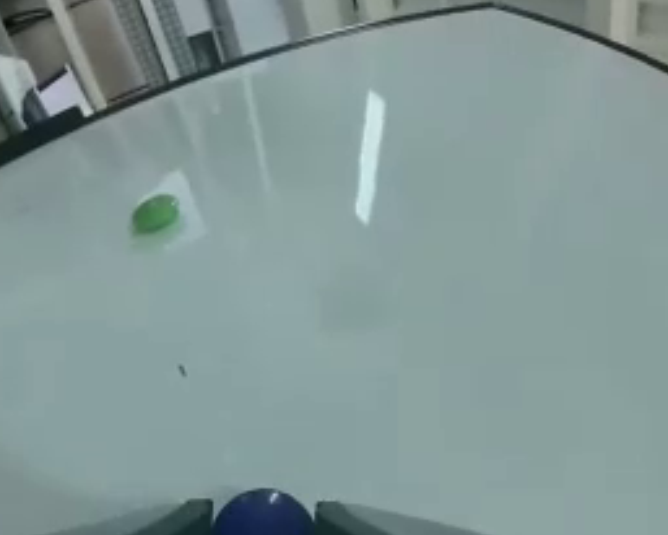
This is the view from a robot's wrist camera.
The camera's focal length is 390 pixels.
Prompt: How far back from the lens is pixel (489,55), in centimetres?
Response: around 36.8 cm

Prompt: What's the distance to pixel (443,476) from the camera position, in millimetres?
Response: around 117 mm

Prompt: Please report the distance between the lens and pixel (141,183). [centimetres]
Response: around 25.2 cm

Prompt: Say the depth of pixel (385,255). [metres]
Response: around 0.187 m

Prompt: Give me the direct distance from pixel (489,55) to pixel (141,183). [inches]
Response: around 13.6 in

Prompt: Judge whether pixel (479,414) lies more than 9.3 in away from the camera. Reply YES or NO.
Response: NO

